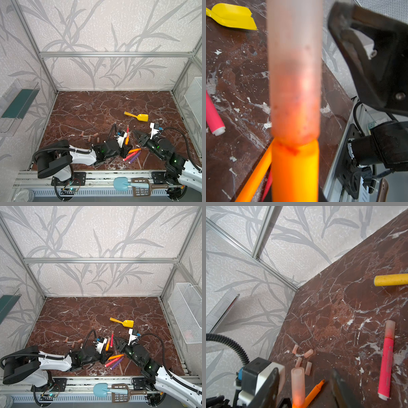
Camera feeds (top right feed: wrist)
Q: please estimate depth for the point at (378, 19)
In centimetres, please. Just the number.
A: 8.5
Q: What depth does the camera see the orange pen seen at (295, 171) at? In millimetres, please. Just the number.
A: 50
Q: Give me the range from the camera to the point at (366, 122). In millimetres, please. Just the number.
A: 523
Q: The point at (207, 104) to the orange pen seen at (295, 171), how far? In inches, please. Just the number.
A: 6.2
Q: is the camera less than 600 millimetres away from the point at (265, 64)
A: Yes
